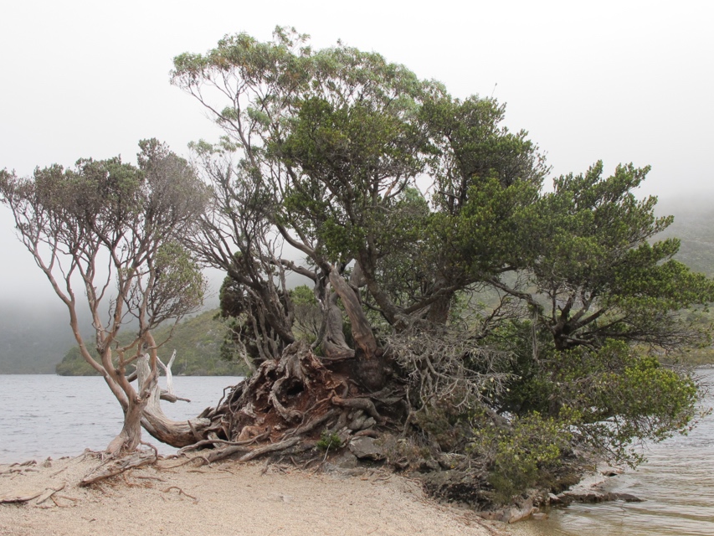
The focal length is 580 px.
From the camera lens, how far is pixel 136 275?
1783cm

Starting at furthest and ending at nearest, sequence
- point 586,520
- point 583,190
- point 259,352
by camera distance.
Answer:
1. point 259,352
2. point 583,190
3. point 586,520

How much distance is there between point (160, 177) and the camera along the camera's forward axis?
18.8 m

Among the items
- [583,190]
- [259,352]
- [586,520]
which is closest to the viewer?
[586,520]

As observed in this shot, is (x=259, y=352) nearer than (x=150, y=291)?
No

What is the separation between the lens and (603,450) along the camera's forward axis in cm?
1473

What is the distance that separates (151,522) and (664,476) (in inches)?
716

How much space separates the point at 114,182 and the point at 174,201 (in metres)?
1.95

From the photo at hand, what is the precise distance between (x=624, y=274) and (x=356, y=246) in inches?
286

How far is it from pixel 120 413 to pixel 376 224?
1885 inches

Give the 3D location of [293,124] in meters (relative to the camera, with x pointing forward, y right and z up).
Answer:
(18.85, -2.10, 4.74)

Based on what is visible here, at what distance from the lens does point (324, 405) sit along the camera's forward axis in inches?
708

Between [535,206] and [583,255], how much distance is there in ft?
5.95

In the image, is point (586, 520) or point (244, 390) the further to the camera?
point (244, 390)

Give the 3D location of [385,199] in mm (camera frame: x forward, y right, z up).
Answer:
(19002, 945, 2267)

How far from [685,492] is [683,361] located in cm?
544

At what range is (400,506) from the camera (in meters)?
13.0

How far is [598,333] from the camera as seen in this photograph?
16.4m

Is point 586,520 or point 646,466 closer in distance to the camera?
point 586,520

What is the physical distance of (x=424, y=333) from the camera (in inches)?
655

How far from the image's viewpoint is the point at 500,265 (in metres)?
16.3

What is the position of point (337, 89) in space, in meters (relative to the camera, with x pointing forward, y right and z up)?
(20.86, -0.70, 6.54)

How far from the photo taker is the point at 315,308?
23.8 m
